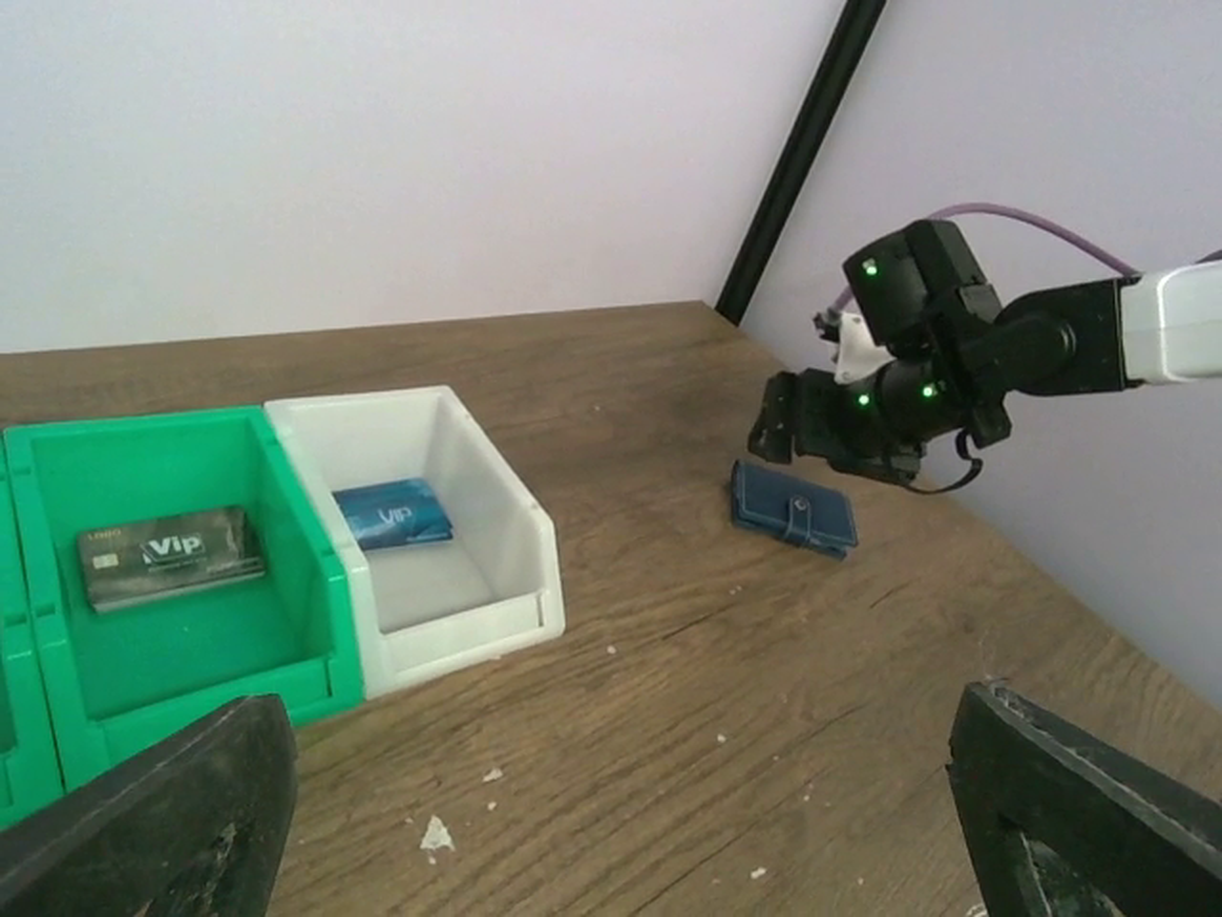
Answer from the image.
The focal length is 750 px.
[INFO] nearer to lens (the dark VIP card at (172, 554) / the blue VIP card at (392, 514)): the dark VIP card
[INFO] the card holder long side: 11.2 cm
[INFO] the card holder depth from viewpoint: 62.2 cm
